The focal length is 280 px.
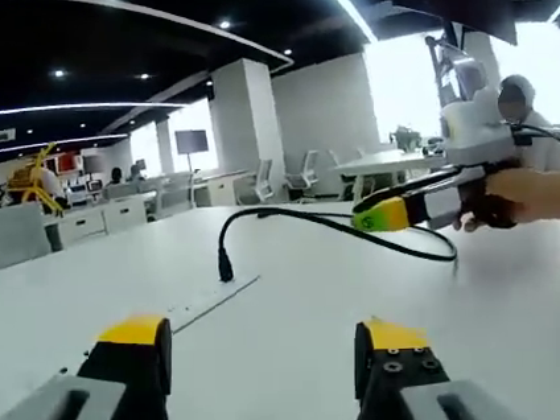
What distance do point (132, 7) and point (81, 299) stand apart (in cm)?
284.0

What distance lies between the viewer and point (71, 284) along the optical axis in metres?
0.37

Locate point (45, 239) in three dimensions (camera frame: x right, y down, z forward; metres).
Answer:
(-0.684, 0.105, 0.604)

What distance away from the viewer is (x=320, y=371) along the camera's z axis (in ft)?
0.58

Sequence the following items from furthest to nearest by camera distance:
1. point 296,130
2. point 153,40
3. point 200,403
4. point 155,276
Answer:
1. point 296,130
2. point 153,40
3. point 155,276
4. point 200,403

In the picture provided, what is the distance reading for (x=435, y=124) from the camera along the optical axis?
3769 mm

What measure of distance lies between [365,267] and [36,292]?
52.4cm

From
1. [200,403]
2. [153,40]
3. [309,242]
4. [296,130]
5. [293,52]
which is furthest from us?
[296,130]

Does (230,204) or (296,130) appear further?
(296,130)

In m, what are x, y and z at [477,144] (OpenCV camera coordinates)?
(0.183, -0.055, 0.204)

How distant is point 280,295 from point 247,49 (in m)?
4.52

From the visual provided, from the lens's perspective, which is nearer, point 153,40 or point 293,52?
point 153,40

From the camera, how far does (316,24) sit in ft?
11.11

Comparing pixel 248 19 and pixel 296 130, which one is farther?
pixel 296 130

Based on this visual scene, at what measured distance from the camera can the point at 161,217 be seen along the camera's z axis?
7.864ft

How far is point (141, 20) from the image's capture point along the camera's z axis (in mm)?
2399

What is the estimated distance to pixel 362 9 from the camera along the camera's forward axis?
2.91 m

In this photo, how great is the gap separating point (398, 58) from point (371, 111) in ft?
3.44

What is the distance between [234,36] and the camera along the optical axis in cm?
321.1

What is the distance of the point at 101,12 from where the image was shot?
195.4 centimetres

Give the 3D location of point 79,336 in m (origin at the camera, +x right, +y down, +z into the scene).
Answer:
(-0.212, 0.144, 0.222)

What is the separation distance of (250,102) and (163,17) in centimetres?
188.4

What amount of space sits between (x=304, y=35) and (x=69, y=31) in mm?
3353
